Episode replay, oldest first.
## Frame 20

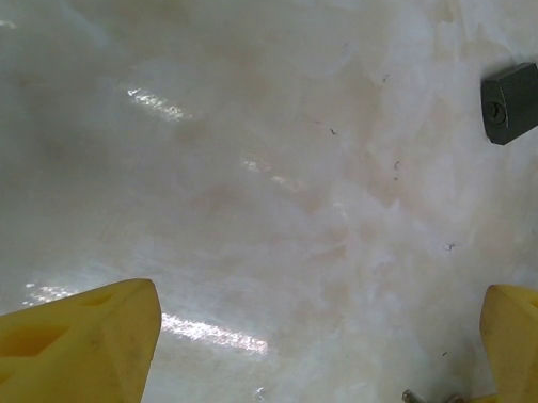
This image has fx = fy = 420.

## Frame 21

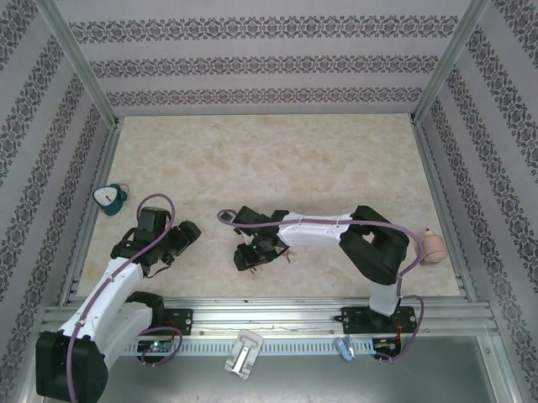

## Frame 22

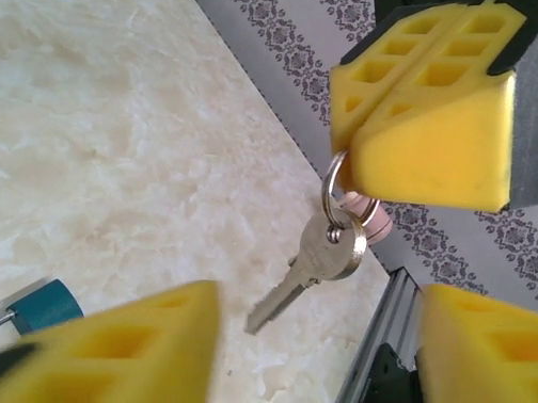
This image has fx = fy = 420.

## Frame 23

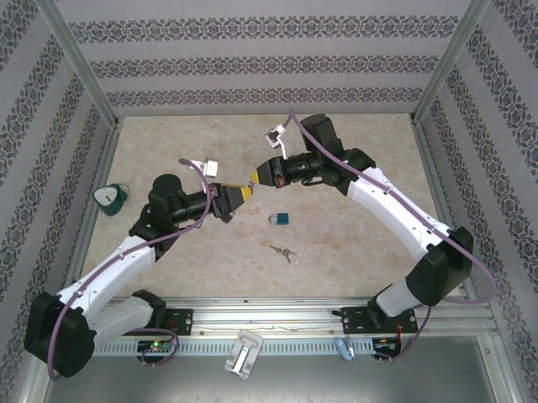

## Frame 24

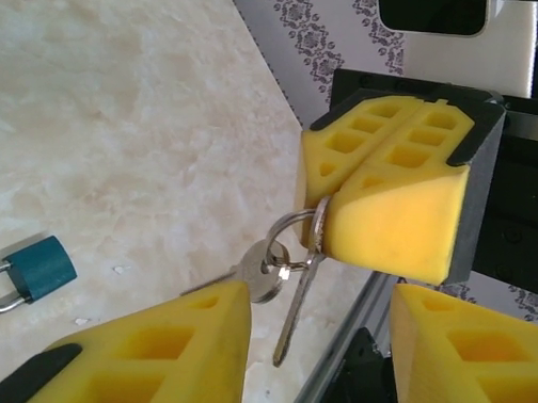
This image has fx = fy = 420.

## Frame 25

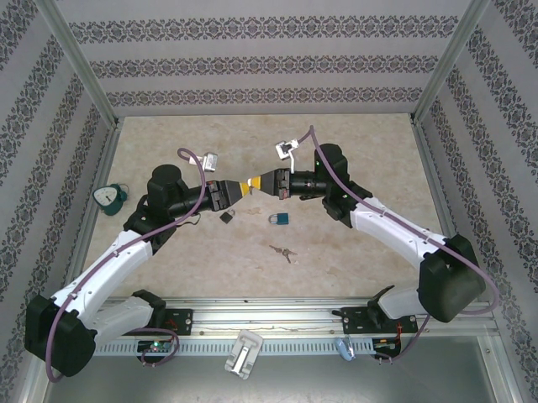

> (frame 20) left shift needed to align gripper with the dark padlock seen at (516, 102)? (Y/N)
N
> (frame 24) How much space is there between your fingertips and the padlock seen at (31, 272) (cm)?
28.3
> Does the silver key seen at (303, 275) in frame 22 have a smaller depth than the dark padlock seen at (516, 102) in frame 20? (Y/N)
Y
